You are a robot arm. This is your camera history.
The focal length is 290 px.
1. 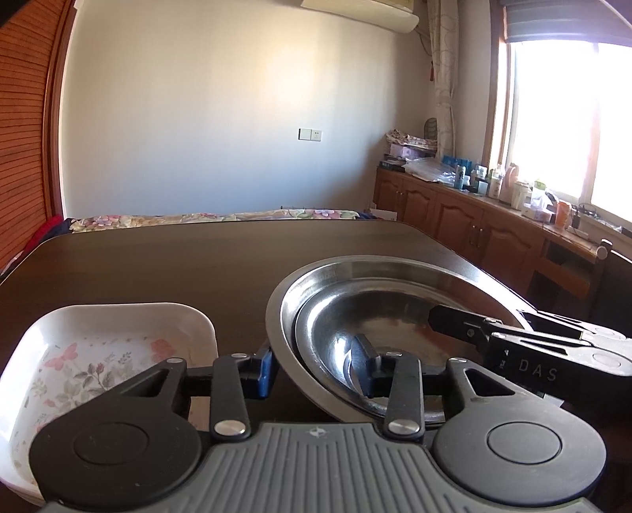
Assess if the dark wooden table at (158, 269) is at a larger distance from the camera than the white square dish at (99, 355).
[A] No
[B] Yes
B

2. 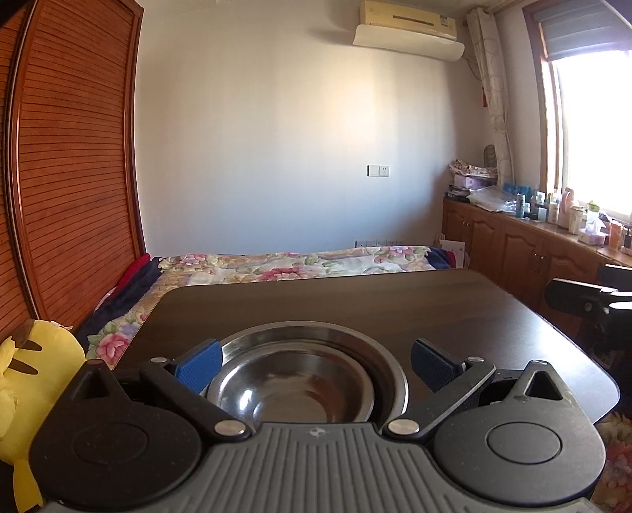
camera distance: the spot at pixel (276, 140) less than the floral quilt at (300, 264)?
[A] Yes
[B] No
B

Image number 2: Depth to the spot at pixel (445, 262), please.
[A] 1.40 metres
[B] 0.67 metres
A

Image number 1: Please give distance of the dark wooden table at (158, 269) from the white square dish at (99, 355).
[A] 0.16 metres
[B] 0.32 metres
A

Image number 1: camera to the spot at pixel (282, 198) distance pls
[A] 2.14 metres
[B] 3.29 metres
A

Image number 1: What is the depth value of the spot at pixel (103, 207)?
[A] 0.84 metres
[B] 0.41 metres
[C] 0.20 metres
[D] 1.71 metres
D

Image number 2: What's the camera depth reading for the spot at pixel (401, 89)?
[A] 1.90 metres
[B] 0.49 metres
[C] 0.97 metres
A

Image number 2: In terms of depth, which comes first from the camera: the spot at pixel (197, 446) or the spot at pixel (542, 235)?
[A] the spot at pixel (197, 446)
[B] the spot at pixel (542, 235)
A

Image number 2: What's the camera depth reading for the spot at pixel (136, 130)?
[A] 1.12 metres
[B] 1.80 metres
B

